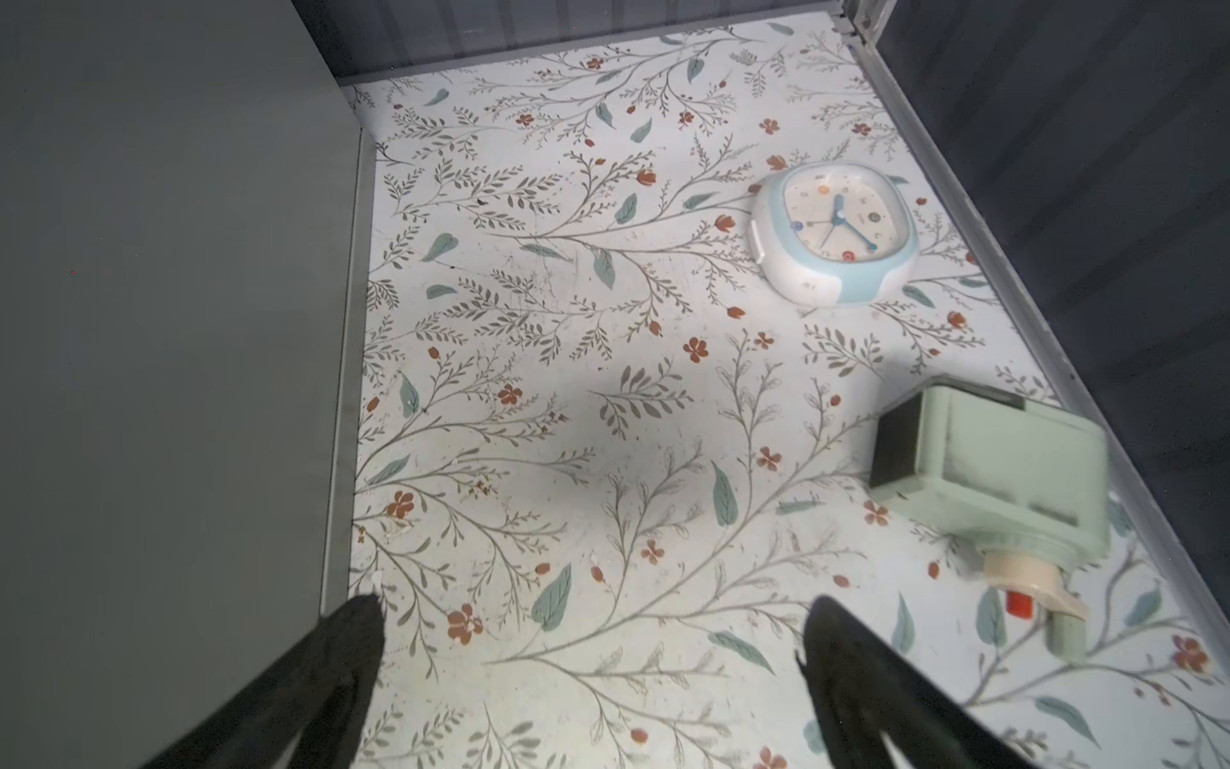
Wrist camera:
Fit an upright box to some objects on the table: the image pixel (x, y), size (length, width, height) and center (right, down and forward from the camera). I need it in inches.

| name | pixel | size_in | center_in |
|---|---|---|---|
| light green pump bottle | [1023, 480] | [4.9, 3.0, 2.2] | [7.7, 2.2, 9.0] |
| white alarm clock | [836, 233] | [4.0, 3.9, 1.6] | [5.6, -3.7, 11.9] |

